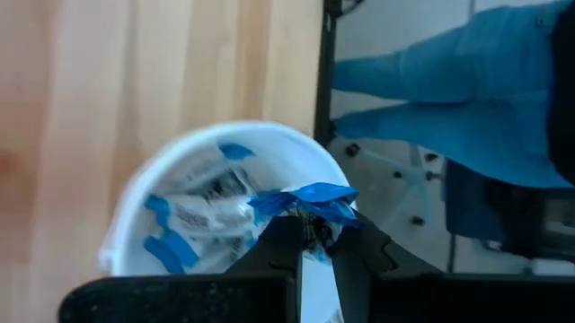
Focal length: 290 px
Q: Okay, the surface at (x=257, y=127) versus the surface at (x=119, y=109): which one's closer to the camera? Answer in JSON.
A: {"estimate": "surface at (x=257, y=127)"}
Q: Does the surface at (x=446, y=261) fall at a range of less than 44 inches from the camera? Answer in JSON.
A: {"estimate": false}
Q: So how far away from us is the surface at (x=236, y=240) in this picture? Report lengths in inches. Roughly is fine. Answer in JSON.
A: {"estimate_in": 9}
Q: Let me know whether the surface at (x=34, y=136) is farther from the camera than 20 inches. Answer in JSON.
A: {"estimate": false}
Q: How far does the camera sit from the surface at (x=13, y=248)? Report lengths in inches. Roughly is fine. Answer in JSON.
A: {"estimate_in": 8}
